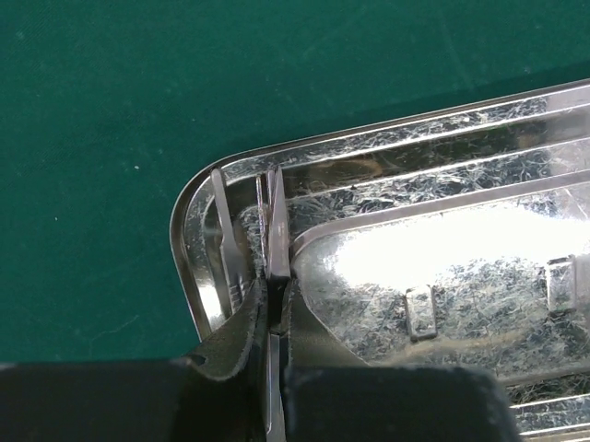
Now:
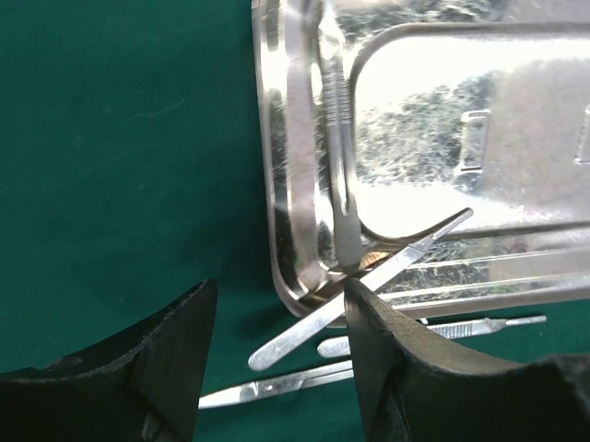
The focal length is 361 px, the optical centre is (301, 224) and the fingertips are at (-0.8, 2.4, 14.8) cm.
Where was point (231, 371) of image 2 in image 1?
out of view
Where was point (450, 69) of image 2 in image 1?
[385, 262]
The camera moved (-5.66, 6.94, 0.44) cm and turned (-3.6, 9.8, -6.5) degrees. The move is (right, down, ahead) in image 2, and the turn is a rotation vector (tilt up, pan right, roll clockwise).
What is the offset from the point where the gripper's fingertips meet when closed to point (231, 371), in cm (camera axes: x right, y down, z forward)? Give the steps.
In image 1: out of view, so can't triangulate
Depth by eye ≈ 18.4 cm
Right of the camera = (x - centre x) · depth / focal length = (231 - 301) · 18.4 / 361 = -3.6 cm
Down from the camera = (y - centre y) · depth / focal length = (371 - 224) · 18.4 / 361 = 7.5 cm
Offset = (right, down, depth) - fingertips = (-3.6, 7.5, 18.4) - (-0.8, 2.4, 14.8) = (-2.8, 5.1, 3.6) cm
Between the fingers? no
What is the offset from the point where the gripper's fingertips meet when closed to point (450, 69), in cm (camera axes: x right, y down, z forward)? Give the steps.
In image 1: (385, 262)
Lens distortion: small
Corrected for the turn = (385, 262) rotated by (3.6, -9.8, 6.5) degrees = (318, 244)
Parallax in y = 244 - 69 = 175 px
Pixels from centre = 244 - 224 = 20 px
Depth = (focal length · move down - pixels from centre · move ahead) / parallax = (361 · 6.94 - 20 · 0.44) / 175 = (2505.34 - 8.8) / 175 = 2496.54 / 175 = 14.3 cm
Right of the camera = (x - centre x) · depth / focal length = (450 - 301) · 14.3 / 361 = 5.9 cm
Down from the camera = (y - centre y) · depth / focal length = (69 - 224) · 14.3 / 361 = -6.1 cm
Offset = (right, down, depth) - fingertips = (5.9, -6.1, 14.3) - (-0.8, 2.4, 14.8) = (6.7, -8.5, -0.5) cm
Between the fingers? no
